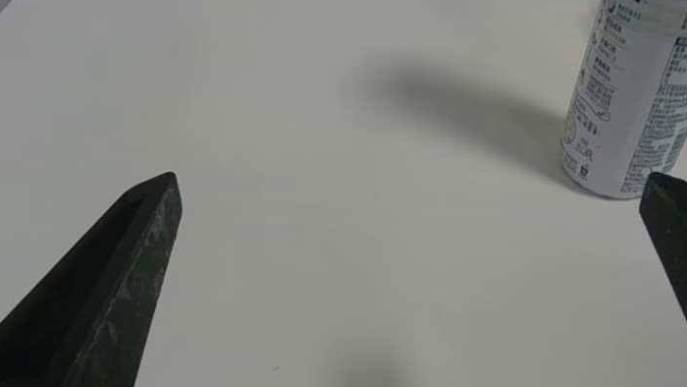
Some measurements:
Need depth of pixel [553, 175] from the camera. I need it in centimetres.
Roughly 28.8 cm.
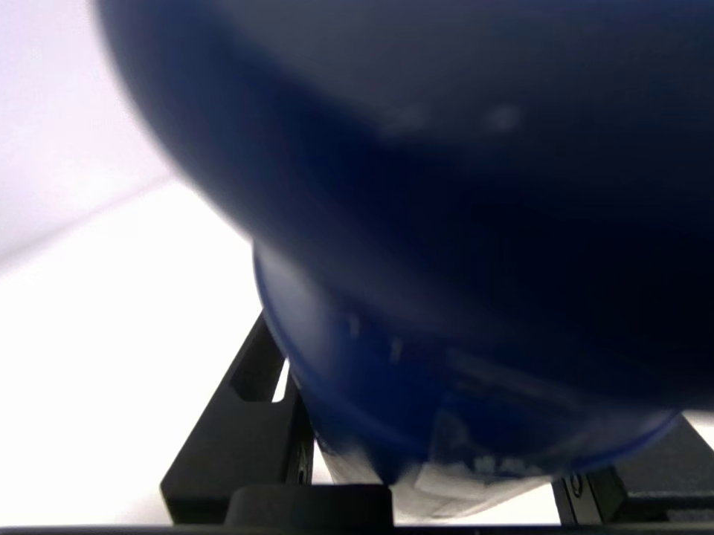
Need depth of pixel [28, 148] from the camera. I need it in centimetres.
Roughly 33.5 cm.
